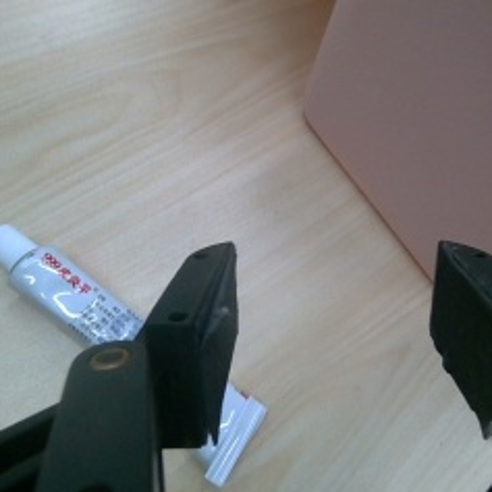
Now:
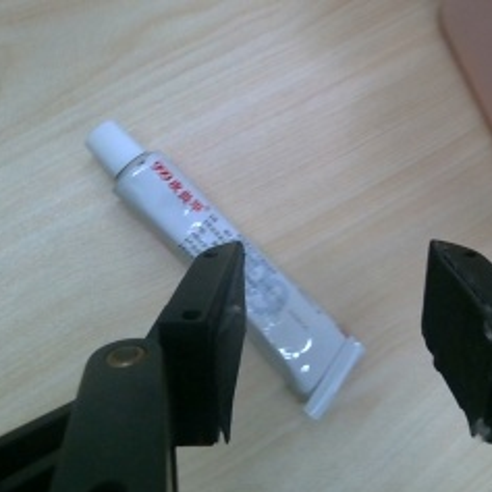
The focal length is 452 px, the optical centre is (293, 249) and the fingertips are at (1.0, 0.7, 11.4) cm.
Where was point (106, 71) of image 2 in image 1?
[9, 188]
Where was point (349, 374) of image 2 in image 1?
[257, 439]
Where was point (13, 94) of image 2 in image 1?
out of view
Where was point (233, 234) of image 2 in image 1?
[121, 310]
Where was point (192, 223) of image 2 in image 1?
[81, 304]
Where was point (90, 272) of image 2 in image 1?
out of view
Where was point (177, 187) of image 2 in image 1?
[66, 273]
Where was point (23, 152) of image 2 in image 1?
out of view
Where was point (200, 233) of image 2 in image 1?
[89, 312]
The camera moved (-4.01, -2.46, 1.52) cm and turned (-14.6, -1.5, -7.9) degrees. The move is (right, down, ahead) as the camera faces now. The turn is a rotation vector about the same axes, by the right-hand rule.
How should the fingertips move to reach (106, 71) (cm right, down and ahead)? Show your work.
Same point in image 1: (9, 188)
Lens distortion: small
With the camera's turn undone = (9, 188) rotated by (14.6, 1.5, 7.9) degrees = (23, 24)
Disparity in x = 23 - 106 = -83 px
Pixels from centre = 23 - 293 = -270 px
Depth = (focal length * move right - pixels from centre * move ahead) / disparity = (452 * (-4.01) - (-270) * 1.52) / (-83) = (-1812.52 - (-410.4)) / (-83) = -1402.12 / (-83) = 16.9 cm
Right of the camera = (x - centre x) * depth / focal length = (106 - 293) * 16.9 / 452 = -7.0 cm
Down from the camera = (y - centre y) * depth / focal length = (71 - 249) * 16.9 / 452 = -6.7 cm
Offset = (right, down, depth) - fingertips = (-7.0, -6.7, 16.9) - (1.0, 0.7, 11.4) = (-8.0, -7.4, 5.5) cm
Between the fingers? no
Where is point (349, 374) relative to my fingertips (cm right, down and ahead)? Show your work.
Same point in image 1: (257, 439)
Lens distortion: small
With the camera's turn undone = (257, 439) rotated by (14.6, 1.5, 7.9) degrees = (255, 309)
Disparity in x = 255 - 349 = -94 px
Pixels from centre = 255 - 293 = -38 px
Depth = (focal length * move right - pixels from centre * move ahead) / disparity = (452 * (-4.01) - (-38) * 1.52) / (-94) = (-1812.52 - (-57.76)) / (-94) = -1754.76 / (-94) = 18.7 cm
Right of the camera = (x - centre x) * depth / focal length = (349 - 293) * 18.7 / 452 = 2.3 cm
Down from the camera = (y - centre y) * depth / focal length = (374 - 249) * 18.7 / 452 = 5.2 cm
Offset = (right, down, depth) - fingertips = (2.3, 5.2, 18.7) - (1.0, 0.7, 11.4) = (1.3, 4.5, 7.3) cm
Between the fingers? no
